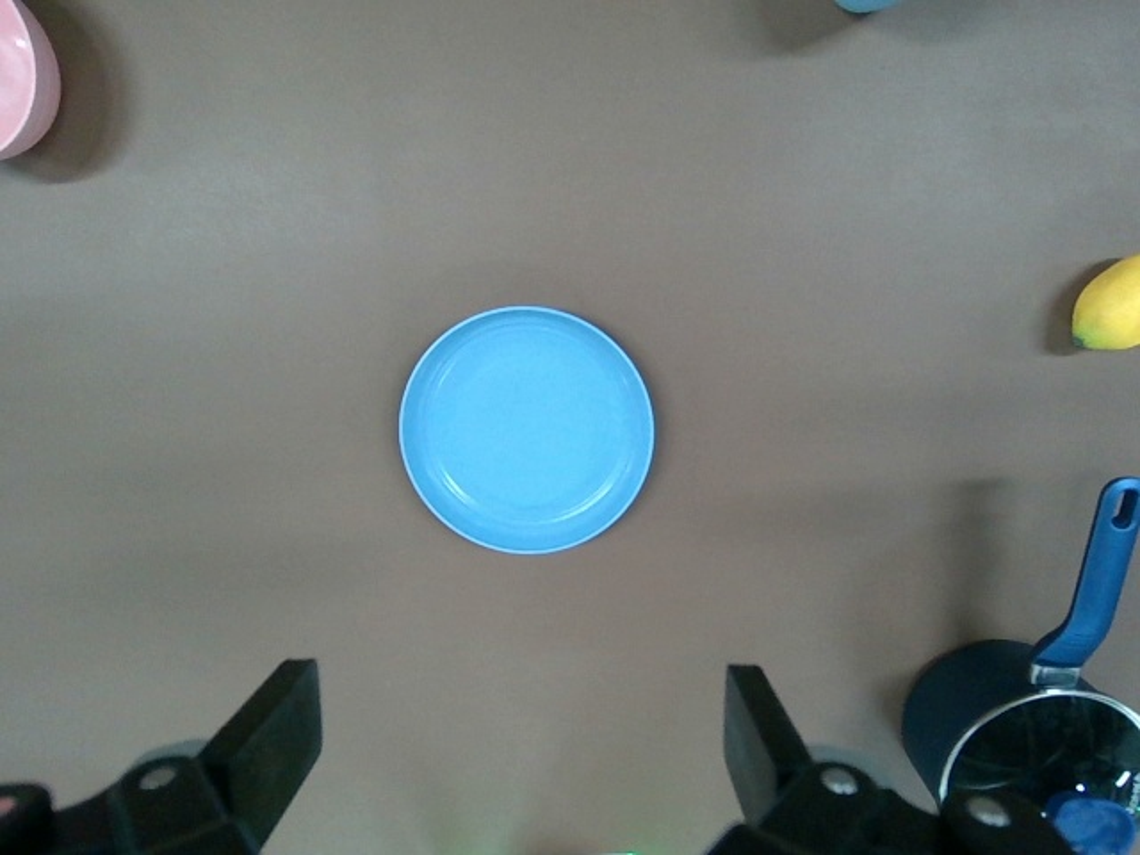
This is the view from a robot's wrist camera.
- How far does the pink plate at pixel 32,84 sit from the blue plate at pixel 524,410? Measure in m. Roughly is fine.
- Around 0.40 m
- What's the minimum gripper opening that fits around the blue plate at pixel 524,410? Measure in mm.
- Around 200 mm
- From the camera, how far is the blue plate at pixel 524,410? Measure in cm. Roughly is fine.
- Around 55 cm
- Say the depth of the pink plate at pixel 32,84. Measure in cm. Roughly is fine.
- Around 46 cm
